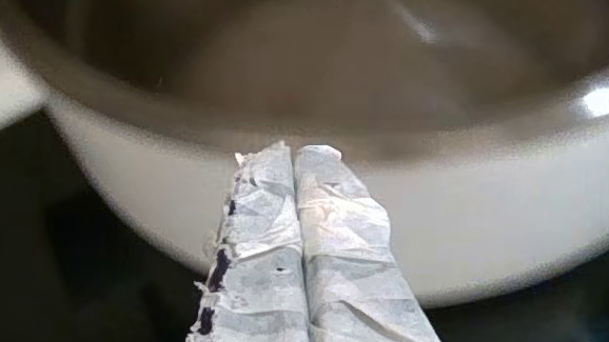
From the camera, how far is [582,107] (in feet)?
0.585

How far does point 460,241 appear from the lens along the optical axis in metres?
0.221

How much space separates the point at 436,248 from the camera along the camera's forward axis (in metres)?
0.224

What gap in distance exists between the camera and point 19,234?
0.313 meters

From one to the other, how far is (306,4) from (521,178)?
21.3 centimetres

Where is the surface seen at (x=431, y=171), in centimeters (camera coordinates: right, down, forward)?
(3.4, 0.0, 19.0)

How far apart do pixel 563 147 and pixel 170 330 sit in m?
0.169

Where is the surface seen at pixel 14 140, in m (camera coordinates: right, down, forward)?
(-0.155, -0.016, 0.352)

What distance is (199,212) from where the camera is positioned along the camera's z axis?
22.7 cm

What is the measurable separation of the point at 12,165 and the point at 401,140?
0.238 metres

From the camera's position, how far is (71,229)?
312 millimetres

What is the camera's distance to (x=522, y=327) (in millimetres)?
269

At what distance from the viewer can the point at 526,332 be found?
0.878 ft

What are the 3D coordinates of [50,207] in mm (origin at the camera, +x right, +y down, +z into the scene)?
(-124, 18, 321)

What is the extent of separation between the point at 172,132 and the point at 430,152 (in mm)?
68

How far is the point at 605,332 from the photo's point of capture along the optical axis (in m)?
0.264
